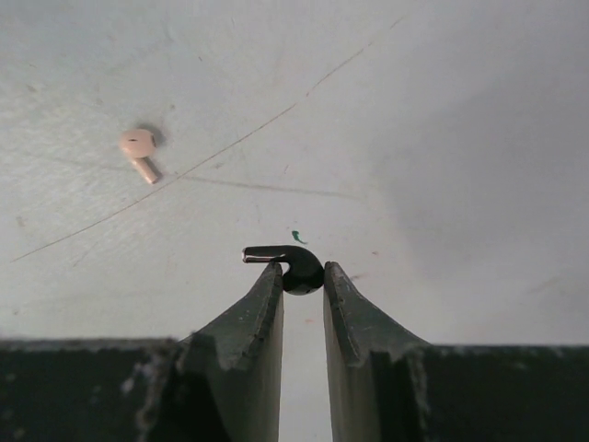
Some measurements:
1. I'd like to know the distance between the spot at pixel 233,354 and the spot at pixel 277,59.
Options: 10.9 cm | 17.7 cm | 6.8 cm
17.7 cm
2. I'd like the distance from the camera to the spot at pixel 233,354.
Options: 6.6 cm | 10.4 cm
6.6 cm
3. What's the difference between how far the spot at pixel 461,316 is and how far the spot at pixel 277,59 is from the camera?
Options: 12.2 cm | 7.1 cm
7.1 cm
